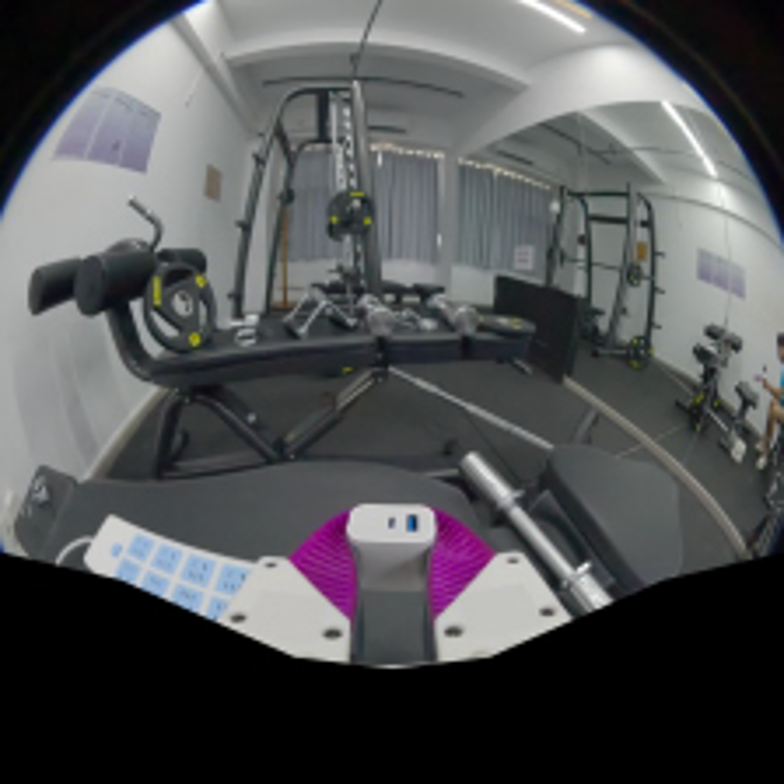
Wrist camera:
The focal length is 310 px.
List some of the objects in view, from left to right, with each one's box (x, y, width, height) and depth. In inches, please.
- grey curtain: [290, 150, 148, 112], 147.9 in
- grey curtain: [458, 164, 95, 116], 166.3 in
- silver dumbbell bar: [458, 455, 154, 157], 10.0 in
- black panel: [494, 276, 90, 106], 84.2 in

